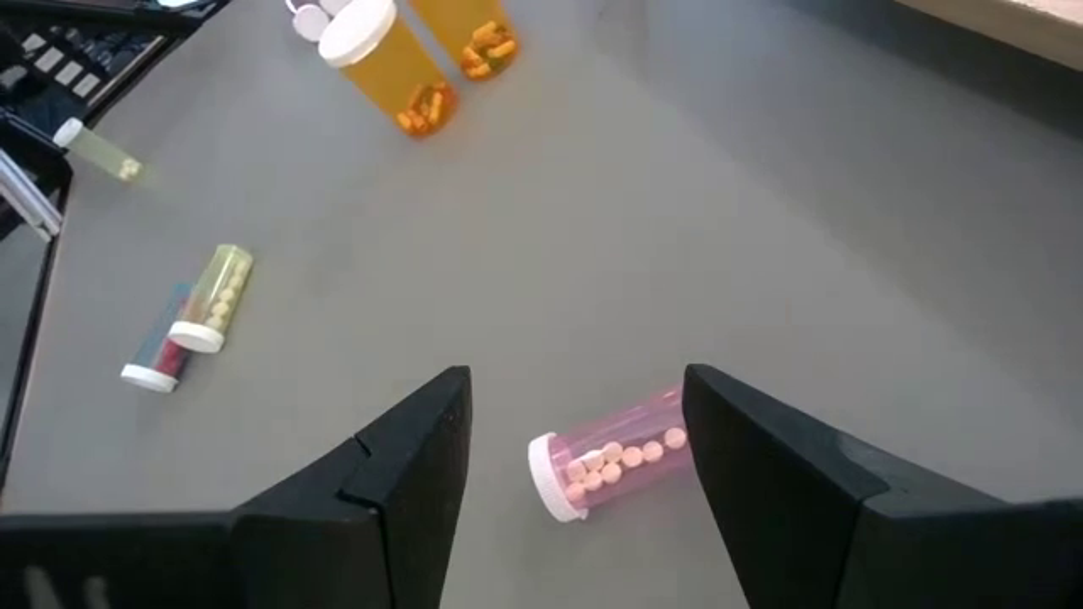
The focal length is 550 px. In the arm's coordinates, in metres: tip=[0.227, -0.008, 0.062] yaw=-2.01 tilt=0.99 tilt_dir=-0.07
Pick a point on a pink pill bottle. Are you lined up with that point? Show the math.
Pink pill bottle: at (604, 457)
Going straight down, the gripper lands at: (701, 480)
Gap right in the picture ≈ -0.025 m
Gap up in the picture ≈ 0.006 m
Picture right, in the arm's axes = (cos(yaw), sin(yaw)) = (cos(-2.01), sin(-2.01)) = (-0.425, -0.905)
Picture up, in the arm's axes = (-sin(yaw), cos(yaw)) = (0.905, -0.425)
Move = gap right * picture right + gap up * picture up = -0.025 * (-0.425, -0.905) + 0.006 * (0.905, -0.425) = (0.016, 0.020) m
Goal = tip + move = (0.227, -0.008) + (0.016, 0.020) = (0.243, 0.012) m
Length of the move = sqrt(0.016^2 + 0.020^2) = 0.026 m
Lined up (within 0.02 m)? 0.026 >= 0.02, so no
